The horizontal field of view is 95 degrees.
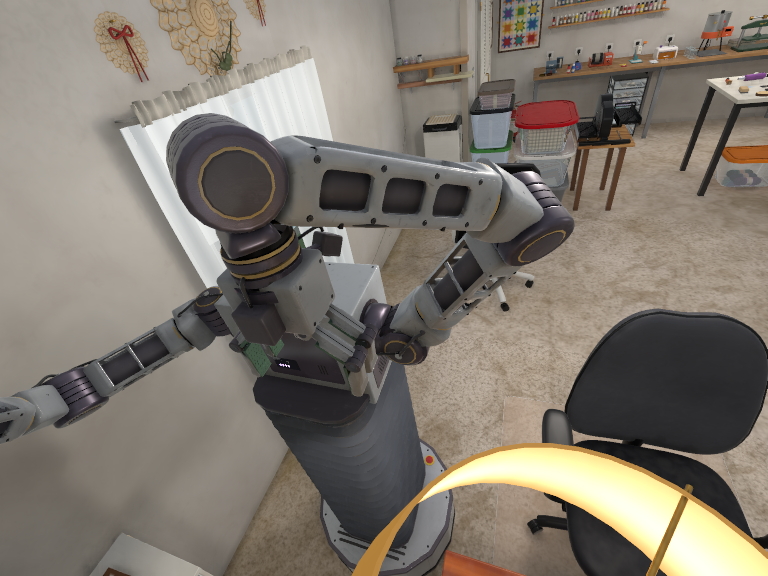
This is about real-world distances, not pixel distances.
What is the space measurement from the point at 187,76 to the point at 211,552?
1959 mm

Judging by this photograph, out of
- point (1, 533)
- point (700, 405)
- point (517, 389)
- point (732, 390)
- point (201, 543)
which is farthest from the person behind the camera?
point (517, 389)

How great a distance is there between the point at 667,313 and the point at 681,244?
2497 mm

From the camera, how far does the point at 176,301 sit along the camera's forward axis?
1.314m

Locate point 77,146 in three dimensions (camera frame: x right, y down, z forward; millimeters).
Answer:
(-849, -392, 985)

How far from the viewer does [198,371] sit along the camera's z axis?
1.432m

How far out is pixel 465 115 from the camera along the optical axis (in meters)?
3.361

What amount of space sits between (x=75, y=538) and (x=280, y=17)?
221.2cm

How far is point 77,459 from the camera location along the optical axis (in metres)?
1.044

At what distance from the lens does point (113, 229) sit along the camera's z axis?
1.089 m

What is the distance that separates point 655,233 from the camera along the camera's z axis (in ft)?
10.108

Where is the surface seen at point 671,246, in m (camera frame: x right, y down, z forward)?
(2.360, -0.341, 2.917)

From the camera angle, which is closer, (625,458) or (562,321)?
(625,458)

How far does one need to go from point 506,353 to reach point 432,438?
2.530ft

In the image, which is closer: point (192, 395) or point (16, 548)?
point (16, 548)

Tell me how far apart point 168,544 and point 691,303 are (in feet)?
10.629

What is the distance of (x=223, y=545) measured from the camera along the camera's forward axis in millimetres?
1641

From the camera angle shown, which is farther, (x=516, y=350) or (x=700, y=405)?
(x=516, y=350)

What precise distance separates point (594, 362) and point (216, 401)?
1483 mm

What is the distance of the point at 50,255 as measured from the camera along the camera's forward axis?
3.104 ft

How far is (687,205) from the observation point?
332.5 centimetres

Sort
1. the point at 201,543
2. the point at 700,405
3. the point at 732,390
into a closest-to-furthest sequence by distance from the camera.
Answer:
the point at 732,390 < the point at 700,405 < the point at 201,543

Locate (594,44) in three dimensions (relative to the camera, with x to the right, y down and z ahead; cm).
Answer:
(274.5, -317.5, 463.4)
